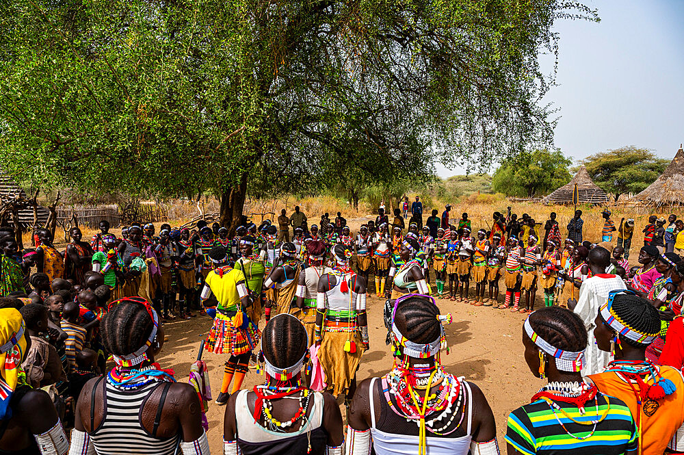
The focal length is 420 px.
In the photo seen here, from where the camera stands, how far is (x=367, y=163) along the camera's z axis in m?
14.6

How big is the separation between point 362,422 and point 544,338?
1105 millimetres

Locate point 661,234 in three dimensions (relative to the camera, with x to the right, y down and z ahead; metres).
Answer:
(10.28, 0.22, 13.37)

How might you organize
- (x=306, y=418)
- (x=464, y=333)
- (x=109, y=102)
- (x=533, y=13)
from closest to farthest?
(x=306, y=418) < (x=464, y=333) < (x=109, y=102) < (x=533, y=13)

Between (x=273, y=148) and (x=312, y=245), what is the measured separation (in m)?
8.33

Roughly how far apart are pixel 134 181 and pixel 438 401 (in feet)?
37.4

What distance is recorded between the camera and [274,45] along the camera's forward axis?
11.7 meters

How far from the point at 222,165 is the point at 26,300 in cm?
660

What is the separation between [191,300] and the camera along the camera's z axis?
31.9 feet

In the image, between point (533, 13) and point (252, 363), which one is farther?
point (533, 13)

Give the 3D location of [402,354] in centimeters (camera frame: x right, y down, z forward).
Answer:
(37, 78, 256)

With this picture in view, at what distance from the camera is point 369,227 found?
15.6 m

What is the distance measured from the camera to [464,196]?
64.8 meters

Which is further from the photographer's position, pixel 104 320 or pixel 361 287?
pixel 361 287

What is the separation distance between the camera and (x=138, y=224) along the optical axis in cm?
872

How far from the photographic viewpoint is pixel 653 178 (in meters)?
50.9

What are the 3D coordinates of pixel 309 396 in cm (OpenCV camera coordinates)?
(-19, 97, 238)

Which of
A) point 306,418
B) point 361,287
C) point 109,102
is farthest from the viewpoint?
point 109,102

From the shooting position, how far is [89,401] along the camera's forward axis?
2.32 m

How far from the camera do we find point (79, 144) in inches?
401

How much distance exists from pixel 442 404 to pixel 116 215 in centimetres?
2761

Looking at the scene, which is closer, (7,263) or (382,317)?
(7,263)

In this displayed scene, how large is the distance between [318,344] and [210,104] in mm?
7681
